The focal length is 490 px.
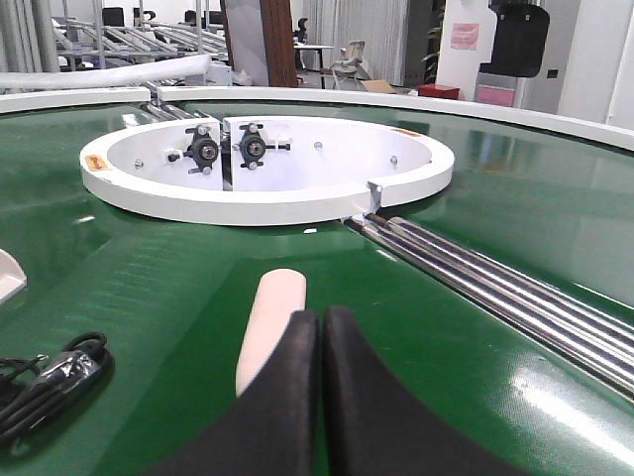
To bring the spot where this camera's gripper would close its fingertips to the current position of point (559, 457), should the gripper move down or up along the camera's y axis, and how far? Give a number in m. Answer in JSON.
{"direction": "down", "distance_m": 0.117}

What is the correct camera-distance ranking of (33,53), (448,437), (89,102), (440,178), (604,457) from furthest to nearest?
1. (33,53)
2. (89,102)
3. (440,178)
4. (604,457)
5. (448,437)

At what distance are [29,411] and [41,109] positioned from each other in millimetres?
1236

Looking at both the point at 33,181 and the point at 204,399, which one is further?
the point at 33,181

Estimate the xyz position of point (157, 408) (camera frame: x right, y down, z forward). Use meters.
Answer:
(-0.109, 0.127, 0.336)

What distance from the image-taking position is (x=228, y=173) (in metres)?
1.129

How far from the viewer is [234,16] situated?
2216 millimetres

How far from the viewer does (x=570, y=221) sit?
0.695 metres

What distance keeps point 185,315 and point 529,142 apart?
1020 millimetres

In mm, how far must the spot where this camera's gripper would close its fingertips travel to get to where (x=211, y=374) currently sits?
275

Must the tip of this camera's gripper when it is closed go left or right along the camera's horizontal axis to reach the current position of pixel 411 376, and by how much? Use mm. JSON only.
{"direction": "right", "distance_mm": 72}

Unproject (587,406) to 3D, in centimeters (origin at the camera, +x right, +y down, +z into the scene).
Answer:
(19.2, 13.1, 35.0)

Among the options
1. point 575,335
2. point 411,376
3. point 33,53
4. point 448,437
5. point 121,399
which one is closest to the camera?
point 448,437

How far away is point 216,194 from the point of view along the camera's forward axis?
0.627 m

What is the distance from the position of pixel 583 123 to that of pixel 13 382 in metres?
1.334

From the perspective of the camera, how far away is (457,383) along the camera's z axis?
36.9 centimetres

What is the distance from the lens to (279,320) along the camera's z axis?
336mm

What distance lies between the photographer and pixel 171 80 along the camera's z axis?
1.971 metres

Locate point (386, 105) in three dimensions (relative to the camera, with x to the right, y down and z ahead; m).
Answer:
(0.233, -0.384, 1.629)

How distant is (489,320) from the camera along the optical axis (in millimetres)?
448

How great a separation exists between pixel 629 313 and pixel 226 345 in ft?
1.239

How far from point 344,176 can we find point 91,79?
1203mm

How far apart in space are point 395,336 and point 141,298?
0.238m

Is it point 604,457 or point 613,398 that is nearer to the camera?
point 604,457

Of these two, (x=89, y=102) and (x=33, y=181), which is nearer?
(x=33, y=181)

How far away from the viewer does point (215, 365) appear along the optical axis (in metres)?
0.379

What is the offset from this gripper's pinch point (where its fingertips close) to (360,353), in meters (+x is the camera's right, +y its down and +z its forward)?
(0.008, -0.004, -0.023)
